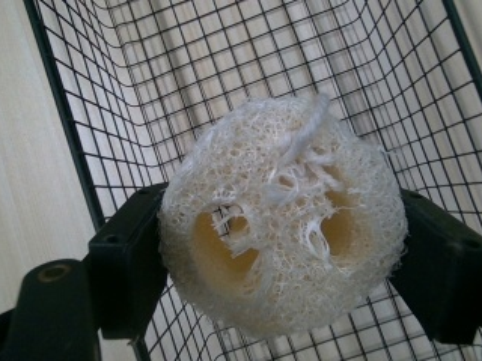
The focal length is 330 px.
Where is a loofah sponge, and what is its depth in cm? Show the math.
Location: (283, 221)
Endpoints: (196, 304), (360, 140)
Span in pixels = sqrt((360 - 196)^2 + (304 - 140)^2) = 232 px
Physical span ≈ 5.5 cm
Depth = focal length * physical span / span in pixels = 330 * 5.5 / 232 = 7.8 cm
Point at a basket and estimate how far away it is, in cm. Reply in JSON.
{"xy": [157, 63], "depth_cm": 20.1}
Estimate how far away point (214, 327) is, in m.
0.196
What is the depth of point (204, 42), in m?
0.198
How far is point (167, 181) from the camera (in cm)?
19.9
